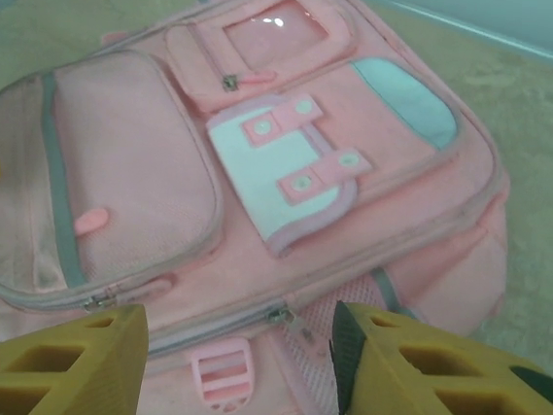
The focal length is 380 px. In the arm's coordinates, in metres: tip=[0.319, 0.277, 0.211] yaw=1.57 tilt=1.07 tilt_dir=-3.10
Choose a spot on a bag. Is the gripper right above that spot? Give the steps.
Bag: at (256, 161)
Spot straight below the gripper: (261, 390)
Offset right in the image ~ 0.001 m
Offset up in the image ~ 0.137 m
Image right, in the arm's axes = (cos(yaw), sin(yaw)) = (cos(1.57), sin(1.57)) = (0.001, 1.000)
Image up, in the arm's axes = (-sin(yaw), cos(yaw)) = (-1.000, 0.001)
Move = offset right * image right + offset up * image up = 0.001 * (0.001, 1.000) + 0.137 * (-1.000, 0.001) = (-0.137, 0.001) m
Target = tip + move = (0.319, 0.277) + (-0.137, 0.001) = (0.182, 0.278) m
Distance to move = sqrt((-0.137)**2 + 0.001**2) = 0.137 m
Lined up (within 0.02 m)? 0.137 >= 0.02, so no
